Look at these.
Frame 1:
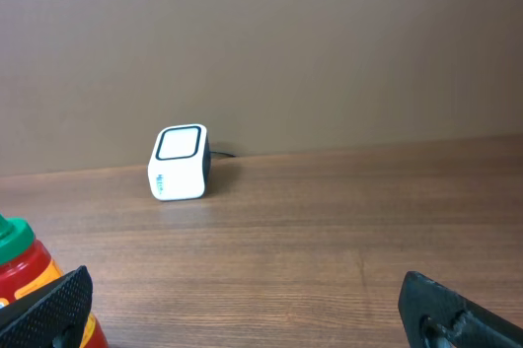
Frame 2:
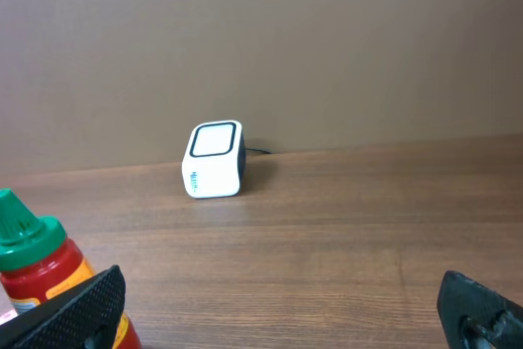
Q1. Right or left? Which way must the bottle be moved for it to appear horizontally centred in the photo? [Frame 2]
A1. right

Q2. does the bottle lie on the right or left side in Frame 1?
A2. left

